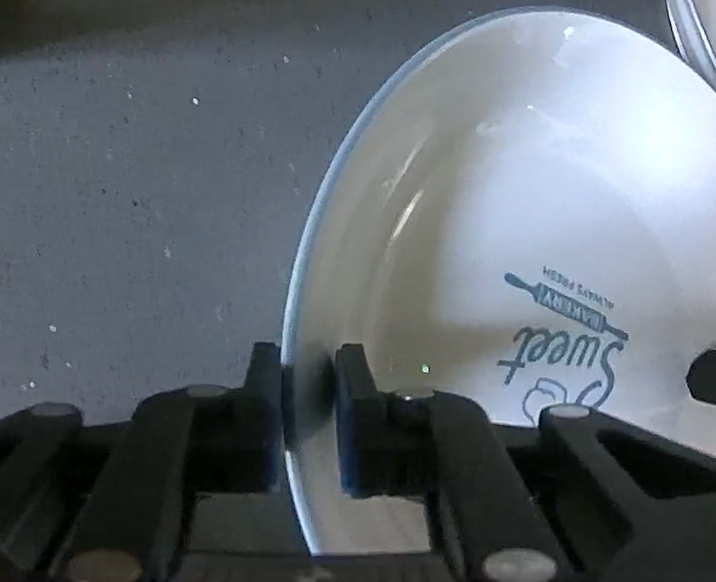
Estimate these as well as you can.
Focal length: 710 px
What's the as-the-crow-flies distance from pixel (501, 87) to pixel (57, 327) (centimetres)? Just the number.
13.3

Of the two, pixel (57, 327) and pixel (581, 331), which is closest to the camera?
pixel (57, 327)

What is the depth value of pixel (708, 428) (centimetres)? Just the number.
21.7

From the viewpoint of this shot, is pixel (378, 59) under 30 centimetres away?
Yep.

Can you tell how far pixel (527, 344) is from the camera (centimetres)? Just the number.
20.7

